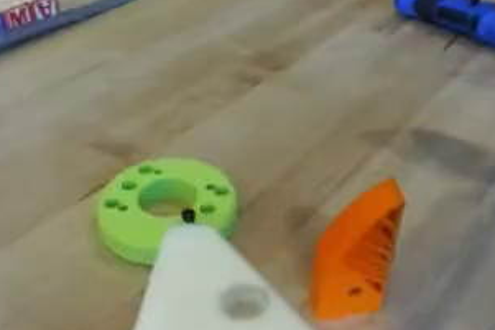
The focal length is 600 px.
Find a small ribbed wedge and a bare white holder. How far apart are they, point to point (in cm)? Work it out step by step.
Small ribbed wedge: pixel (354, 250), depth ≈ 31.6 cm
Bare white holder: pixel (224, 327), depth ≈ 10.3 cm
Offset in the image plane ≈ 4.1 cm
Depth offset = 31.6 - 10.3 = 21.3 cm
Distance = √(offset in the image plane² + depth offset²) = √(4.1² + 21.3²) = 21.7 cm
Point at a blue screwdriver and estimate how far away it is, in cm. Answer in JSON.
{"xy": [490, 22], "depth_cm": 62.1}
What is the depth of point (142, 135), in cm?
47.3
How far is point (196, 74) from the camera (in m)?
0.555
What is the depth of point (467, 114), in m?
0.535
